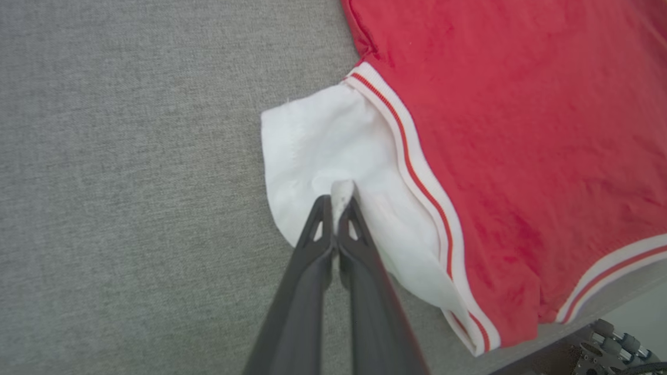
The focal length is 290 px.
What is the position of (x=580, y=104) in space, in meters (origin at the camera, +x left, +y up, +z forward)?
(-0.170, 0.057, 0.196)

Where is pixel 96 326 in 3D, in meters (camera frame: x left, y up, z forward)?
(0.103, -0.061, 0.118)

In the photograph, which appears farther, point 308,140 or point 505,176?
point 505,176

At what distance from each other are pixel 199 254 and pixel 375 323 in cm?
9.9

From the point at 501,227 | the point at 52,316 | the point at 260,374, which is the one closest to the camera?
the point at 260,374

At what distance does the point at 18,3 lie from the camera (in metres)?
0.126

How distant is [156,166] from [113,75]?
5.0cm

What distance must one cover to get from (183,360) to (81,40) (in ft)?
0.526

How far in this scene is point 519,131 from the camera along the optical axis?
0.589ft

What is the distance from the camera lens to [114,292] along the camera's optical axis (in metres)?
0.121

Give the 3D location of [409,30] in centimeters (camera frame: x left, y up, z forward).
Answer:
(-4.6, 9.5, 17.1)

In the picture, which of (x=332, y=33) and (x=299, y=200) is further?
(x=332, y=33)

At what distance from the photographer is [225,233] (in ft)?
0.444

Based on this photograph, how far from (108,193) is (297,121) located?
0.300ft

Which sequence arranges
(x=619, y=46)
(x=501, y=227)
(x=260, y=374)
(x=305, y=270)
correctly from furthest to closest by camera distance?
1. (x=619, y=46)
2. (x=501, y=227)
3. (x=305, y=270)
4. (x=260, y=374)

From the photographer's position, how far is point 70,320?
116mm

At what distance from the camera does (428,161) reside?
6.16 inches

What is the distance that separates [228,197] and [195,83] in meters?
0.060

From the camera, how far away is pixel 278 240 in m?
0.141

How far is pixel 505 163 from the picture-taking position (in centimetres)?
17.3

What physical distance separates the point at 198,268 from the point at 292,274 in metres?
0.080

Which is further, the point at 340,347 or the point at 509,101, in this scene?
the point at 509,101

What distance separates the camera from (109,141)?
12.7 cm
